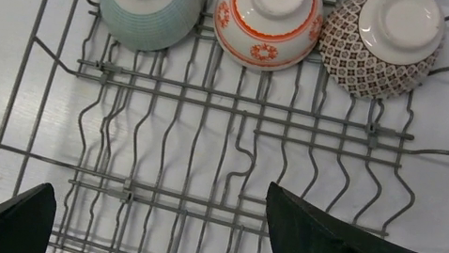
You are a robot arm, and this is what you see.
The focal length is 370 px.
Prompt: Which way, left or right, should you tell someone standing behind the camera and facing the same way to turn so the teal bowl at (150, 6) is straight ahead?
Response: left

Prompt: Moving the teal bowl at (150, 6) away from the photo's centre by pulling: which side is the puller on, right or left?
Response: left

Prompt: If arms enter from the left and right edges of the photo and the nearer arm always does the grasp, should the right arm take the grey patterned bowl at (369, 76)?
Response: yes

